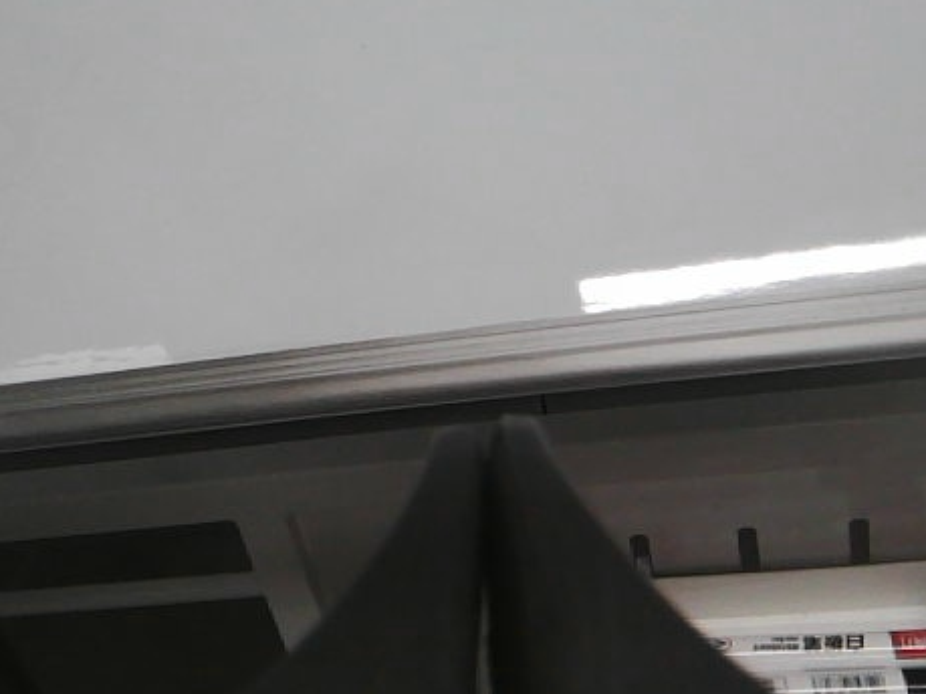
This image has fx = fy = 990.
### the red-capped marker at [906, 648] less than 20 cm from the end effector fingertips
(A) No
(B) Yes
(A)

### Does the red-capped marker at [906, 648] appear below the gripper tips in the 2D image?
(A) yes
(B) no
(A)

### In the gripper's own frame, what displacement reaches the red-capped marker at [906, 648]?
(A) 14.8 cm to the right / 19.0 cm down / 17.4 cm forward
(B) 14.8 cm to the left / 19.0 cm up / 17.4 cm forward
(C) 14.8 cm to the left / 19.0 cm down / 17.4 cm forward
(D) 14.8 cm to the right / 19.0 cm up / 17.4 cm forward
(A)

